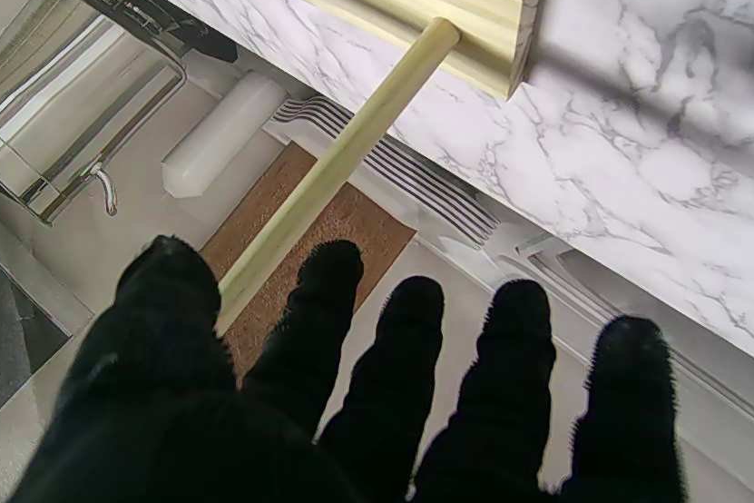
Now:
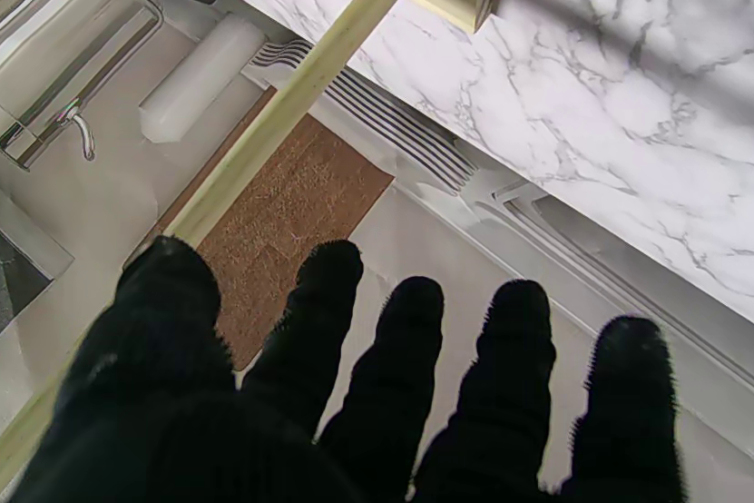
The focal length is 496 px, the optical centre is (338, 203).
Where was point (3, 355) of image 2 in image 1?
[18, 415]
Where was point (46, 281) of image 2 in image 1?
[65, 338]
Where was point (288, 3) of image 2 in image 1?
[311, 63]
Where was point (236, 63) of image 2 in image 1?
[257, 118]
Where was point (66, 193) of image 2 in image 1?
[88, 248]
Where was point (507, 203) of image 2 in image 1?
[532, 257]
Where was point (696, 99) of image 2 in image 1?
[738, 168]
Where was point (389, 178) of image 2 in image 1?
[411, 232]
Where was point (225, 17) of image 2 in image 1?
[246, 75]
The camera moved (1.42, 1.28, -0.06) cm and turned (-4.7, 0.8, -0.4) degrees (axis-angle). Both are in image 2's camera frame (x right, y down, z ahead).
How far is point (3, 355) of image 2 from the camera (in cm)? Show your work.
Same point in image 1: (18, 415)
Lens distortion: small
Without the rotation = (18, 415) rotated by (4.7, -0.8, 0.4) degrees = (17, 368)
Shift in x = 17 - 3 = 14 px
Pixels from centre = 17 - 338 = -321 px
Depth = (focal length * move right - pixels from centre * move ahead) / shift = (496 * 1.42 - (-321) * (-0.06)) / 14 = (704.32 - 19.26) / 14 = 685.06 / 14 = 48.9 cm
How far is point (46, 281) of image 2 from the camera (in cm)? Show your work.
Same point in image 1: (65, 338)
Lens distortion: small
Without the rotation = (65, 338) rotated by (4.7, -0.8, 0.4) degrees = (60, 294)
Shift in x = 60 - 46 = 14 px
Pixels from centre = 60 - 338 = -278 px
Depth = (focal length * move right - pixels from centre * move ahead) / shift = (496 * 1.42 - (-278) * (-0.06)) / 14 = (704.32 - 16.68) / 14 = 687.64 / 14 = 49.1 cm
